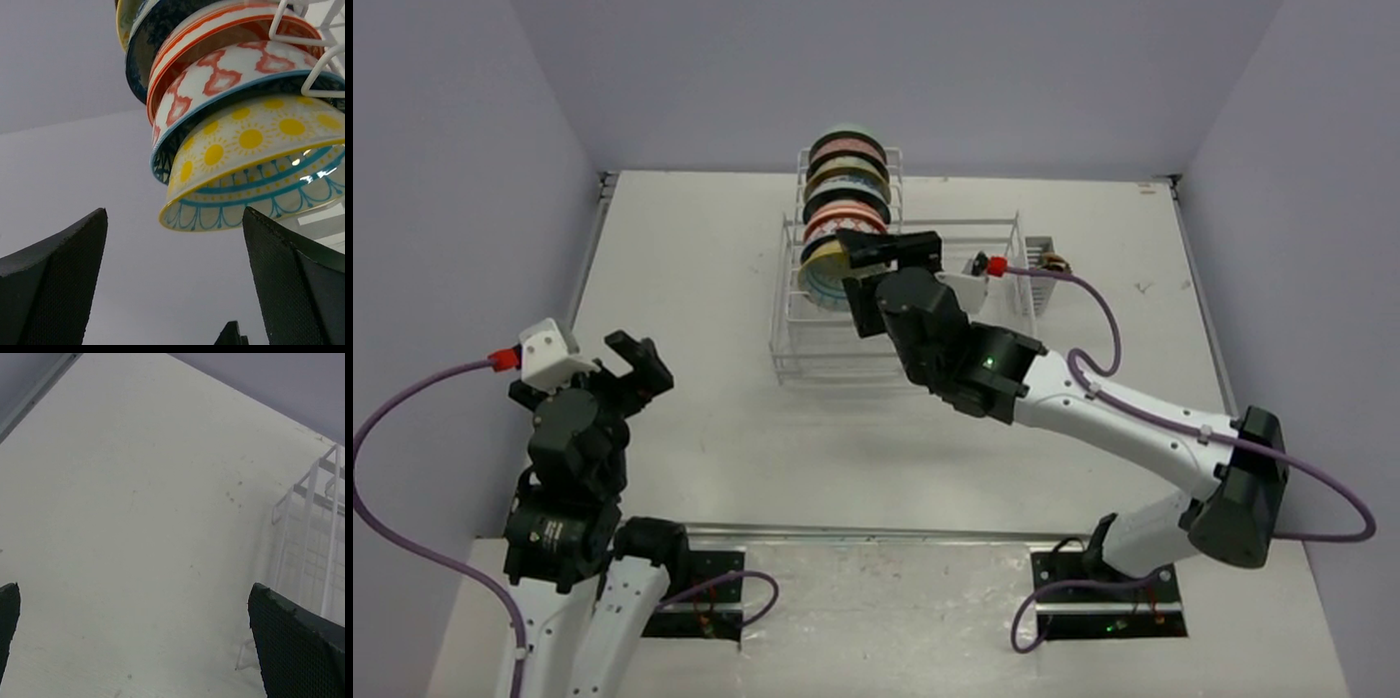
**Which one's further back, the spot at (135, 376) or the spot at (23, 515)? Reply in plain English.**
From the camera's viewpoint, the farther of the spot at (135, 376) and the spot at (23, 515) is the spot at (135, 376).

**Camera-to-spot at (135, 548) range in mm? Reply in plain English.**
The scene depth at the spot at (135, 548) is 459 millimeters.

**Between the spot at (67, 373) and the spot at (253, 440), what's the distance in mm? Reply in plain English.**
The distance from the spot at (67, 373) to the spot at (253, 440) is 312 millimeters.

**Please compare the spot at (253, 440) and the spot at (69, 677) and say which is nearer to the camera. Reply in plain English.**
Comparing the spot at (253, 440) with the spot at (69, 677), the nearer to the camera is the spot at (69, 677).

**Tell me the depth offset from the spot at (100, 663) to the spot at (67, 373). (Unit: mm) Reply in plain English.**
Seen from the camera, the spot at (67, 373) lies further off than the spot at (100, 663) by about 207 millimeters.

**Compute the norm of the vector from the spot at (69, 677) to the spot at (23, 515). (Unit: mm) Reply in plain English.**
Measured point to point, the spot at (69, 677) and the spot at (23, 515) are 194 millimeters apart.

